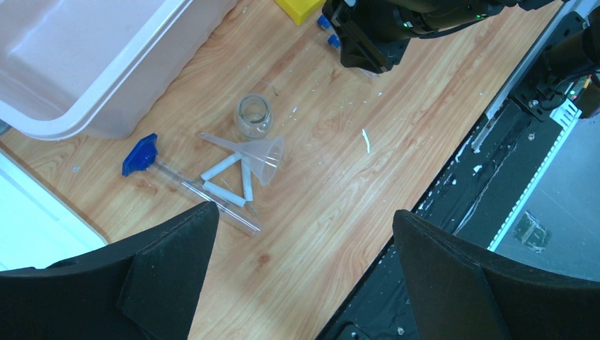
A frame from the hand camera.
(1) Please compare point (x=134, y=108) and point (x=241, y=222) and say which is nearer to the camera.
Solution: point (x=134, y=108)
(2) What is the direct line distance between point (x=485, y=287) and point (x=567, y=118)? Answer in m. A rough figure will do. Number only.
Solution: 0.57
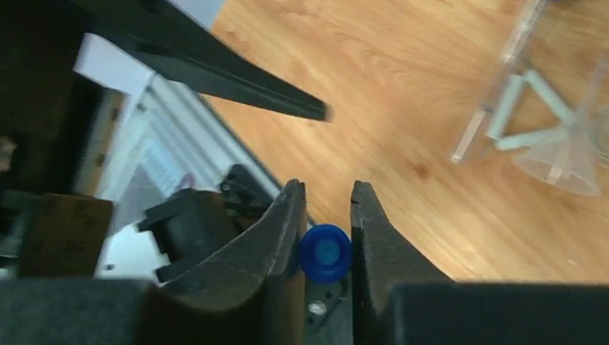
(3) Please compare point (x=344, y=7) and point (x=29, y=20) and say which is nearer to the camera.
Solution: point (x=29, y=20)
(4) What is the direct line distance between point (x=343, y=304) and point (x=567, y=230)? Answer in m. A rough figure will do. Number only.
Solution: 0.22
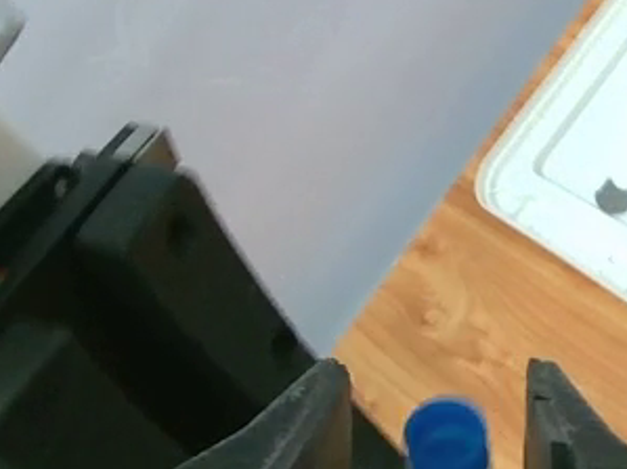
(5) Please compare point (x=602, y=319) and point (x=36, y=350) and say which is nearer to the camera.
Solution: point (x=36, y=350)
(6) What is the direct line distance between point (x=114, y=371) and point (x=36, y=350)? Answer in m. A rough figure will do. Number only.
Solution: 0.03
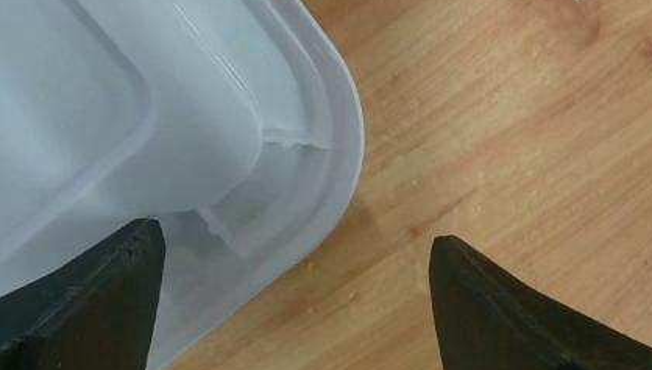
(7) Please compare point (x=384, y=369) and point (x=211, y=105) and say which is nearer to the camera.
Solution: point (x=211, y=105)
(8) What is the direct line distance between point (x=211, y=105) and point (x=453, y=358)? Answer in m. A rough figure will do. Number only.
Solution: 0.07
